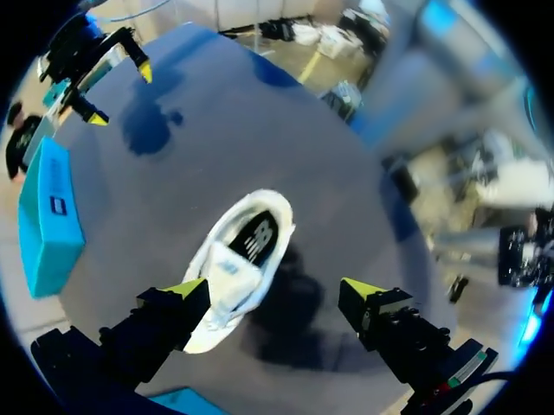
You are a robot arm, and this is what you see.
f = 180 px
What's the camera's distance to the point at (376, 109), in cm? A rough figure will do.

The camera is 53cm from the point at (376, 109).

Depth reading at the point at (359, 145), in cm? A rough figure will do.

Depth: 34cm.

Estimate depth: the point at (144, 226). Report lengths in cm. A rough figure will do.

Around 28cm.

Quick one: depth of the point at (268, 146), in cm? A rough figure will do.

Somewhere near 32cm.

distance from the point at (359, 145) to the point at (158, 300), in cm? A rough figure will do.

Approximately 40cm.

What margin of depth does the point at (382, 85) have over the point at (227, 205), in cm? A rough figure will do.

About 15cm.

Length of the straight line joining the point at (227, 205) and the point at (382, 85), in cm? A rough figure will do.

65cm or so.

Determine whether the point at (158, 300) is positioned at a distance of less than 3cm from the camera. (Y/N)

N

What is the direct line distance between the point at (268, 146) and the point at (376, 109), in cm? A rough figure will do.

I get 51cm.

